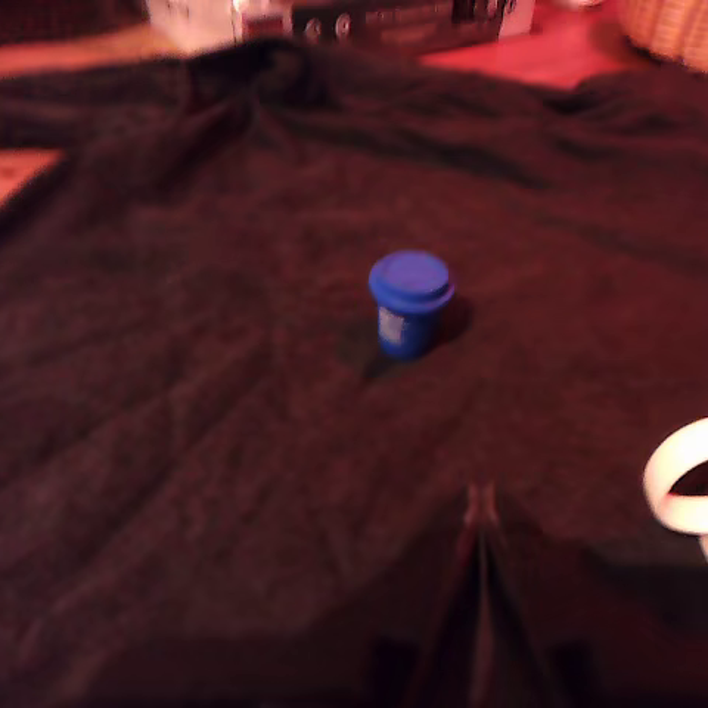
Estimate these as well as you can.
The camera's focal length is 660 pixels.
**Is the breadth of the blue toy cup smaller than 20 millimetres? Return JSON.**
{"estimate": false}

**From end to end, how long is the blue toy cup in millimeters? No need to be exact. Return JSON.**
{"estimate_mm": 45}

